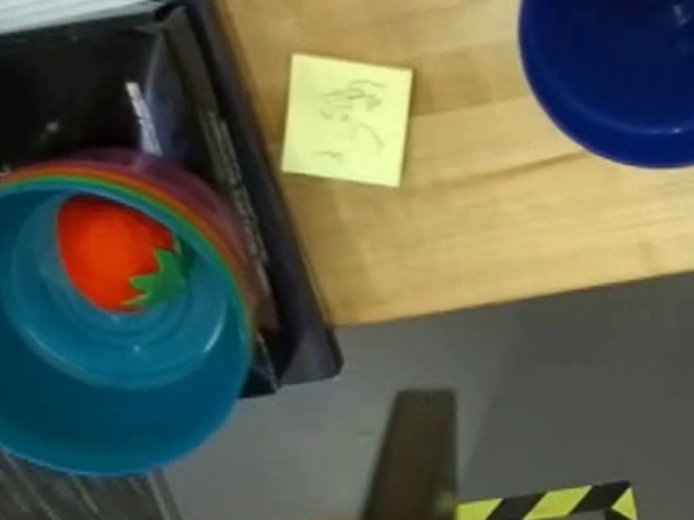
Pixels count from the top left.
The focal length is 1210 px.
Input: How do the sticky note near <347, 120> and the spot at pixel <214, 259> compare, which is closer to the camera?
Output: spot at pixel <214, 259>
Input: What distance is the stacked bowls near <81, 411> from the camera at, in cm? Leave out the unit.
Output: 50.5
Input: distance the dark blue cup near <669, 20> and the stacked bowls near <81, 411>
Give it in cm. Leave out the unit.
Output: 27.8
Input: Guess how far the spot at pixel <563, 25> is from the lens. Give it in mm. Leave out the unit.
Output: 419
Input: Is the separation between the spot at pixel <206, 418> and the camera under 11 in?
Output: No.
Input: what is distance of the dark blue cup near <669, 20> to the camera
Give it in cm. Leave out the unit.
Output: 46.3
